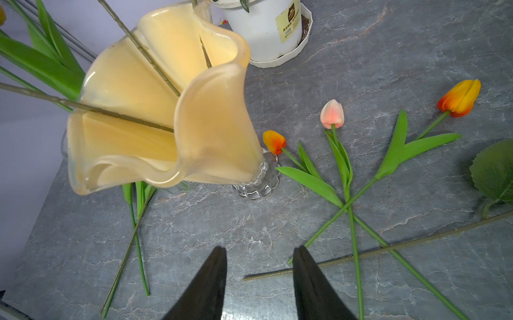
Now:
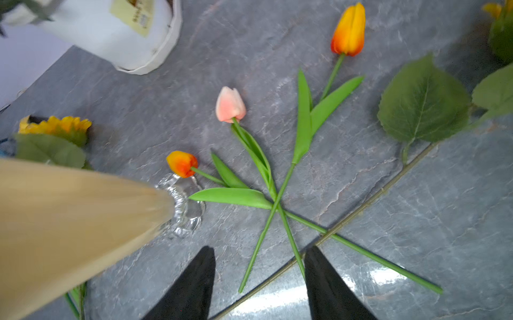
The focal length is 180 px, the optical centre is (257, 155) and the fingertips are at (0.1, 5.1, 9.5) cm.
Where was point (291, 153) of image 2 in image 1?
[373, 170]
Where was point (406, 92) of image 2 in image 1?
[501, 159]
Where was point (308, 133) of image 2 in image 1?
[397, 160]
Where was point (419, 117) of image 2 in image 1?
[508, 185]
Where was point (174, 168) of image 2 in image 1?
[268, 143]
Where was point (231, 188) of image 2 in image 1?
[312, 176]
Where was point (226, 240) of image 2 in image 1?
[287, 217]
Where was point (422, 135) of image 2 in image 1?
[508, 200]
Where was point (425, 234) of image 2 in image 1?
[487, 286]
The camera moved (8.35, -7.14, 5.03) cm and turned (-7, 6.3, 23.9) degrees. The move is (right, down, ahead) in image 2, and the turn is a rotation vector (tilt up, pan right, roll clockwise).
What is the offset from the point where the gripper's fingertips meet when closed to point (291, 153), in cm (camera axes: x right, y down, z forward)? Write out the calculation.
In image 1: (373, 170)
Lens distortion: small
With the camera's turn undone = (373, 170) rotated by (7, -6.3, -23.9) degrees = (340, 106)
Shift in x = 340 - 291 = 49 px
Pixels from centre = 340 - 257 = 83 px
Depth = (focal length * move right - pixels from centre * move ahead) / shift = (180 * 8.35 - 83 * 5.03) / 49 = (1503 - 417.49) / 49 = 1085.51 / 49 = 22.2 cm
Right of the camera = (x - centre x) * depth / focal length = (291 - 257) * 22.2 / 180 = 4.2 cm
Down from the camera = (y - centre y) * depth / focal length = (153 - 155) * 22.2 / 180 = -0.2 cm
Offset = (right, down, depth) - fingertips = (4.2, -0.2, 22.2) - (0.1, 5.1, 9.5) = (4.1, -5.3, 12.7) cm
Between the fingers? no
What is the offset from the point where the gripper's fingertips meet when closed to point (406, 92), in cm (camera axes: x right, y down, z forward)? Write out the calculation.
In image 1: (501, 159)
Lens distortion: small, but non-square pixels can throw off triangulation
Estimated depth ≈ 17.7 cm
Right of the camera ≈ 14.6 cm
Down from the camera ≈ -5.8 cm
Offset = (right, down, depth) - fingertips = (14.6, -5.8, 17.7) - (0.1, 5.1, 9.5) = (14.5, -10.9, 8.2) cm
Between the fingers? no
